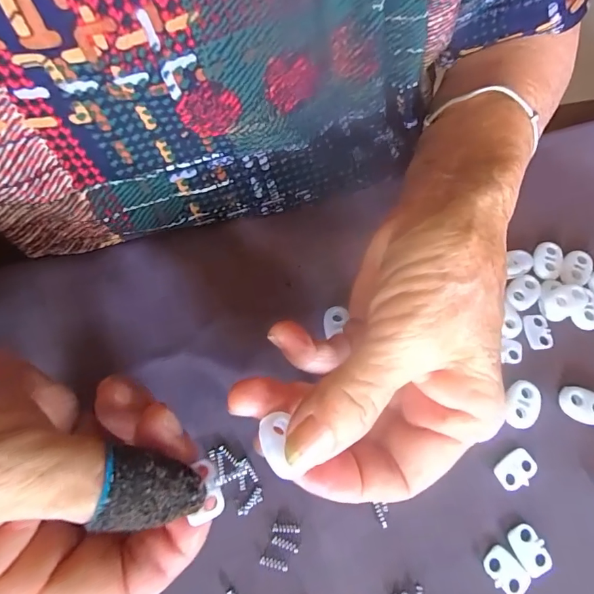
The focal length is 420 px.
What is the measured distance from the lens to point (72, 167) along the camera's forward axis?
0.621 feet

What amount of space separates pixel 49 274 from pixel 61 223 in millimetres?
34

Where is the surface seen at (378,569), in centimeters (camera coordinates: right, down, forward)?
(3.4, 11.3, 17.5)

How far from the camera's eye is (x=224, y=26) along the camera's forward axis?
0.15 m

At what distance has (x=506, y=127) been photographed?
18.5 cm

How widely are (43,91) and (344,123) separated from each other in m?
0.13

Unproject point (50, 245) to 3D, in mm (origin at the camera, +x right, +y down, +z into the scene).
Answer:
(-126, -27, 222)

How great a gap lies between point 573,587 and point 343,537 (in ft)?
0.31

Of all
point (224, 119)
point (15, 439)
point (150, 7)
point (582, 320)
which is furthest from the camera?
point (582, 320)

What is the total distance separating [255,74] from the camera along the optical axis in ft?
0.55

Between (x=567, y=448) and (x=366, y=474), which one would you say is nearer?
(x=366, y=474)

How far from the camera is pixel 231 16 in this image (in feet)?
0.49

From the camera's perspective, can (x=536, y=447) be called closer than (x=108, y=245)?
Yes

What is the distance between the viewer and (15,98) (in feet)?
0.52

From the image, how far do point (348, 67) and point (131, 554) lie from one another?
0.20 m

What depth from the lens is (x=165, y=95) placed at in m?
0.16

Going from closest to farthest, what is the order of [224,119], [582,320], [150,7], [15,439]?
[15,439], [150,7], [224,119], [582,320]

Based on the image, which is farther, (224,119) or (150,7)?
(224,119)

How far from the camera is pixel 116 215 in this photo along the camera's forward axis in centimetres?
20.9

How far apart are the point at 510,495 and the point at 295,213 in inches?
6.87

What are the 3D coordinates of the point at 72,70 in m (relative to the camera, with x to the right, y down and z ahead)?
(-0.077, -0.078, 0.149)

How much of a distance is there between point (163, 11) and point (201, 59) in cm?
1.9

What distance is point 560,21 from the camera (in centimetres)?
20.9
